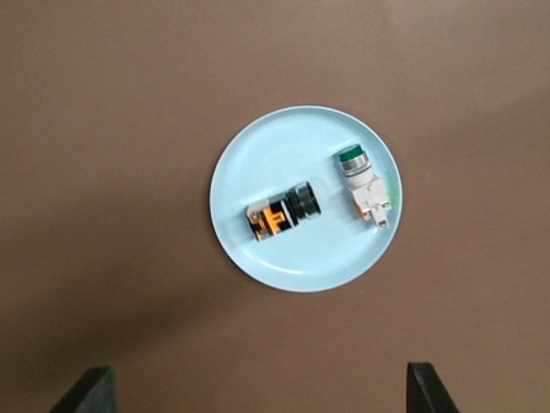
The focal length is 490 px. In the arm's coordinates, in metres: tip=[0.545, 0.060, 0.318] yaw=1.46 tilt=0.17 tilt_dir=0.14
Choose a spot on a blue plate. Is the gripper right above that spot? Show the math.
Blue plate: pixel (287, 148)
Going straight down, the gripper lands at: (271, 170)
Offset right in the image ≈ 0.017 m
Offset up in the image ≈ 0.022 m
Image right, in the arm's axes = (cos(yaw), sin(yaw)) = (cos(1.46), sin(1.46)) = (0.111, 0.994)
Image up, in the arm's axes = (-sin(yaw), cos(yaw)) = (-0.994, 0.111)
Move = offset right * image right + offset up * image up = 0.017 * (0.111, 0.994) + 0.022 * (-0.994, 0.111) = (-0.020, 0.019) m
New position = tip + move = (0.545, 0.060) + (-0.020, 0.019) = (0.525, 0.079) m
Distance to move = sqrt((-0.020)^2 + 0.019^2) = 0.028 m
Lined up (within 0.02 m)? 0.028 >= 0.02, so no
